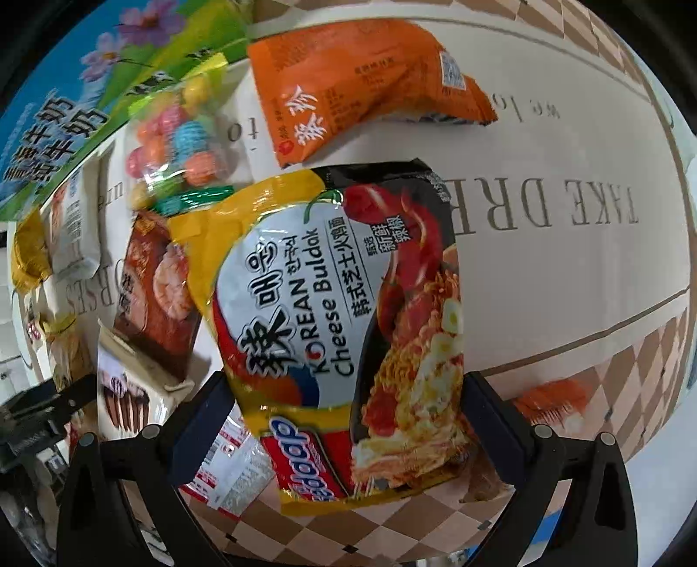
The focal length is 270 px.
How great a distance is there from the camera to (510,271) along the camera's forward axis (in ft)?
0.435

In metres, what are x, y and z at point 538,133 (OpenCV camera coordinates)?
(0.125, -0.106, 0.117)

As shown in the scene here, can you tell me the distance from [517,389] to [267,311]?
6.19 inches

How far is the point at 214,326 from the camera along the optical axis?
0.098 metres

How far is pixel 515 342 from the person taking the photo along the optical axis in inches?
5.43

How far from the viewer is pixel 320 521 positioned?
166 mm

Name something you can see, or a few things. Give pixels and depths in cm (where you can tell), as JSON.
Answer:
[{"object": "green-blue milk carton box", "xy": [65, 114]}, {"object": "orange sachet", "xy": [362, 83], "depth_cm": 10.3}, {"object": "Korean cheese noodle pack", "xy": [344, 314], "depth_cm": 9.4}, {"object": "candy-ball bag", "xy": [183, 140], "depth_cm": 12.0}]

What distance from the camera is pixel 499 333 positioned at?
5.43 inches

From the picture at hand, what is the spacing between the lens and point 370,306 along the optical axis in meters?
0.094

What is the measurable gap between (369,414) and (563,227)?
0.159m

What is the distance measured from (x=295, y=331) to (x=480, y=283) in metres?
0.102

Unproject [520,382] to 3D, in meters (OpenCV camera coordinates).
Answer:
(0.112, 0.055, 0.141)

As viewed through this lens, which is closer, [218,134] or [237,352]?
[237,352]

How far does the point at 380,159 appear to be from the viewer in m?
0.129

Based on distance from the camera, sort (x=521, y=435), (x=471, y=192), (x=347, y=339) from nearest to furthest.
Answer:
(x=521, y=435) → (x=347, y=339) → (x=471, y=192)

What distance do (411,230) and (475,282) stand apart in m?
0.065

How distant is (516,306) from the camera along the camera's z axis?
0.443 ft

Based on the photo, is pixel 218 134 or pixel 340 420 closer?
pixel 340 420
